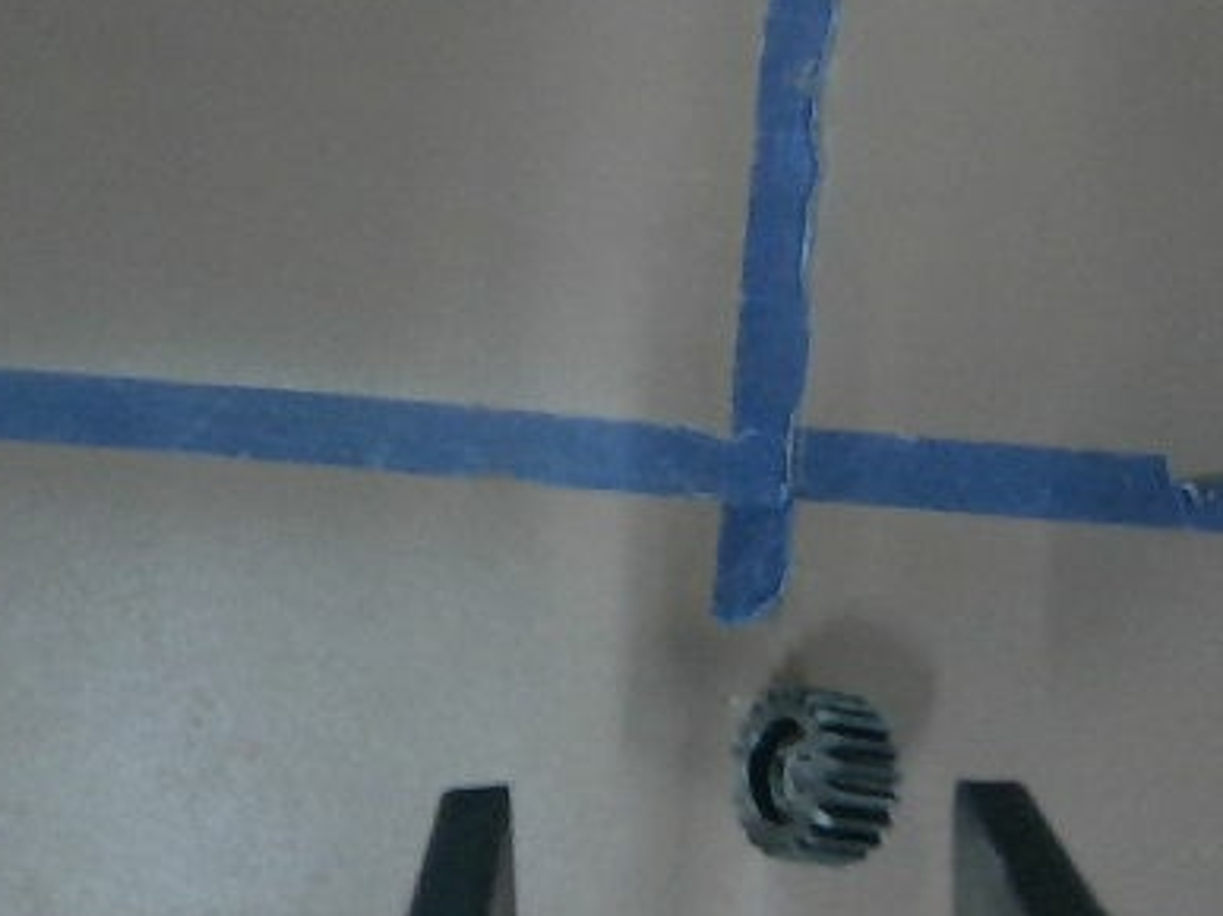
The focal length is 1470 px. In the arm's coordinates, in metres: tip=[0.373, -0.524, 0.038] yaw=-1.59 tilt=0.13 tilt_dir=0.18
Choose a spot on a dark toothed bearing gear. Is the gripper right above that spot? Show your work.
Dark toothed bearing gear: at (816, 756)
Spot straight below the gripper: (717, 758)
Error right in the image ≈ 0.013 m
Error up in the image ≈ 0.001 m
Image right, in the arm's axes = (cos(yaw), sin(yaw)) = (cos(-1.59), sin(-1.59)) = (-0.019, -1.000)
Image up, in the arm's axes = (-sin(yaw), cos(yaw)) = (1.000, -0.019)
Move = error right × image right + error up × image up = 0.013 × (-0.019, -1.000) + 0.001 × (1.000, -0.019) = (0.001, -0.013) m
Goal = tip + move = (0.373, -0.524) + (0.001, -0.013) = (0.374, -0.537) m
Distance to move = √(0.001² + (-0.013)²) = 0.013 m
Lined up (within 0.02 m)? 0.013 < 0.02, so yes
